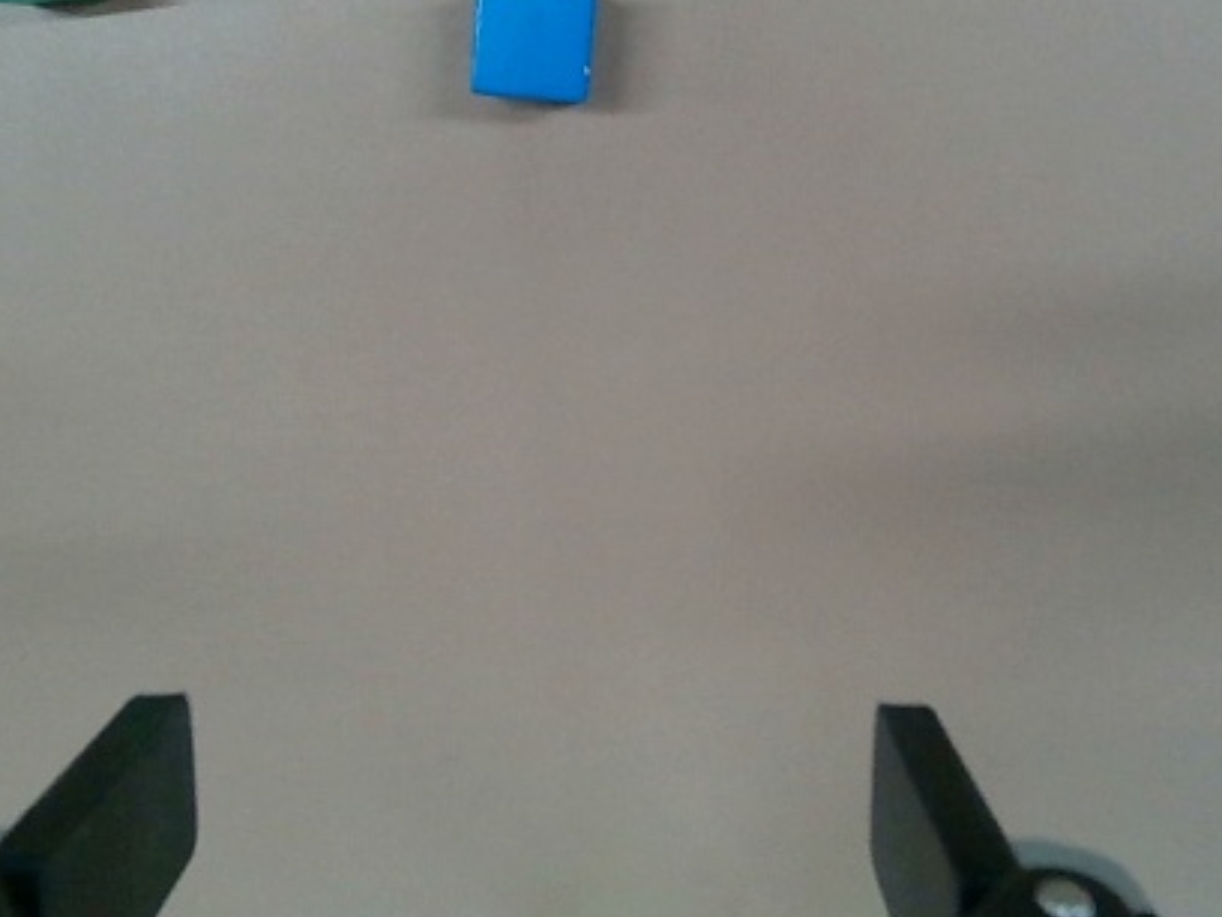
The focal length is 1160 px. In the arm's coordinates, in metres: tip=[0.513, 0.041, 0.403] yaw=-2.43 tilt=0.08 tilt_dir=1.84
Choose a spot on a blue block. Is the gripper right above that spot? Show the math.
Blue block: at (537, 40)
Spot straight below the gripper: (619, 276)
Offset right in the picture: about -0.032 m
Offset up in the picture: about 0.110 m
Picture right, in the arm's axes = (cos(yaw), sin(yaw)) = (cos(-2.43), sin(-2.43)) = (-0.757, -0.653)
Picture up, in the arm's axes = (-sin(yaw), cos(yaw)) = (0.653, -0.757)
Move = offset right * picture right + offset up * picture up = -0.032 * (-0.757, -0.653) + 0.110 * (0.653, -0.757) = (0.096, -0.062) m
Target = tip + move = (0.513, 0.041) + (0.096, -0.062) = (0.609, -0.021) m
Length of the move = sqrt(0.096^2 + (-0.062)^2) = 0.114 m
Lined up (within 0.02 m)? 0.114 >= 0.02, so no
